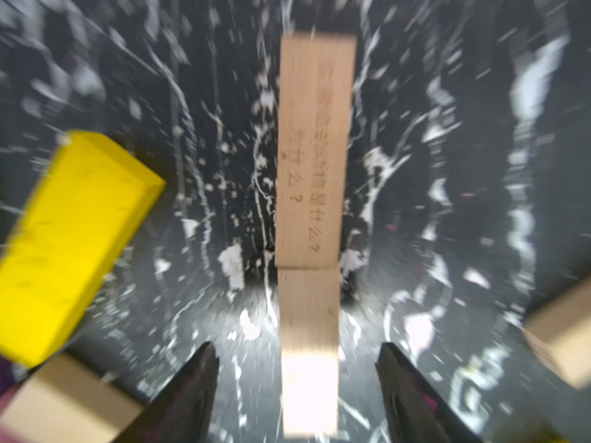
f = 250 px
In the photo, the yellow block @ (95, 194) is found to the left of the gripper.
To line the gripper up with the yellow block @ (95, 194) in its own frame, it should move 0.07 m to the left and 0.05 m up.
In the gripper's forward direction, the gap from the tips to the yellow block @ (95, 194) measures 0.02 m.
